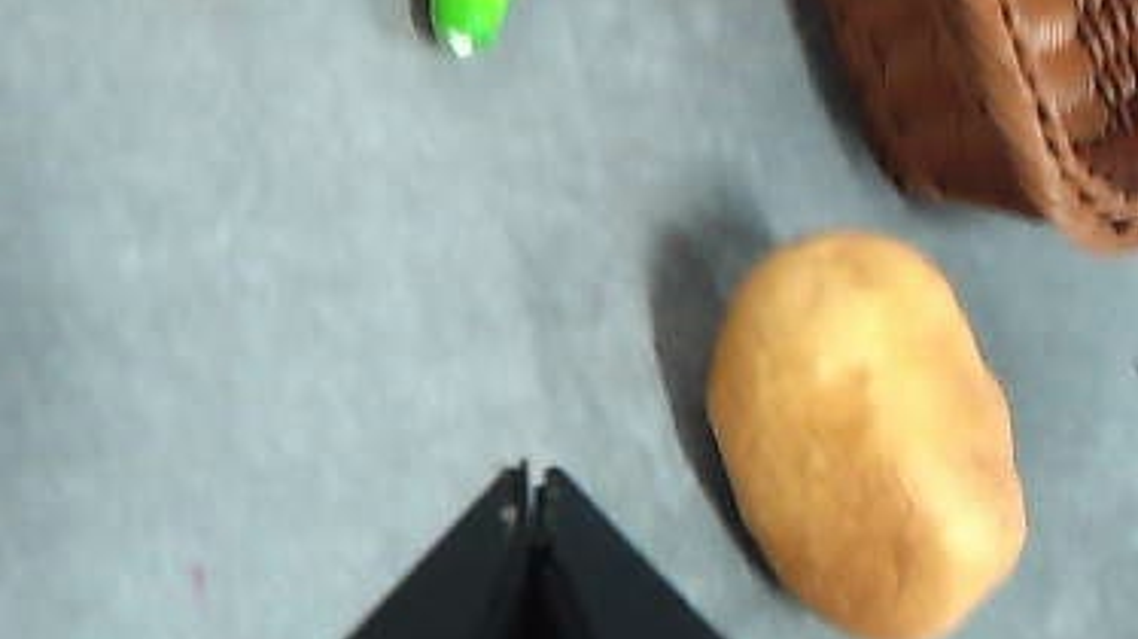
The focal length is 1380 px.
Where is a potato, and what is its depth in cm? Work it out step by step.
Position in the image: (865, 439)
Edges: (732, 485), (1006, 394)
Apparent size = sqrt((1006 - 732)^2 + (485 - 394)^2) = 289 px
Real size: about 6.3 cm
Depth = focal length * real size / apparent size = 1380 * 6.3 / 289 = 30.1 cm
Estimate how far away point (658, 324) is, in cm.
31.3
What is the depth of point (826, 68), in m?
0.383
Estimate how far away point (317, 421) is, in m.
0.246
